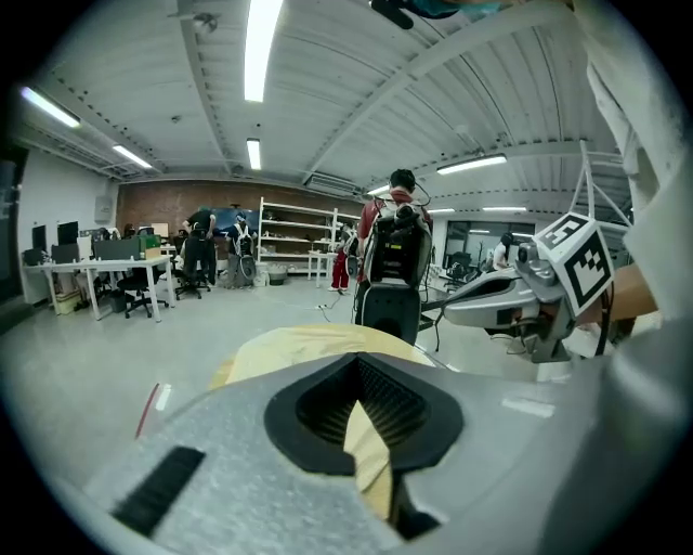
### From the camera, how far is the pants at (x=297, y=346) in m? Roughly is fine. Number only.
0.5

### Checking: how far is point (x=284, y=297) from my camera right now in m? Roughly is fine. Number only.
2.8

### Is it the case that point (x=283, y=137) is closer to the camera than point (x=255, y=355)? Write 1 for yes and 0 for no.
0

### What distance is point (x=343, y=285) from the camera at in m? Roughly is fine. Number only.
3.6

### Camera-wise, point (x=348, y=131) or point (x=450, y=202), which is closer?
point (x=348, y=131)

### Can you tell how far point (x=463, y=171) is from the camera in m? Roughly is fine. Number only.
2.8

### What is the true 3D distance from point (x=343, y=285) to the pants at (x=297, y=346) in m? Roughly is fine. Number only.
3.2

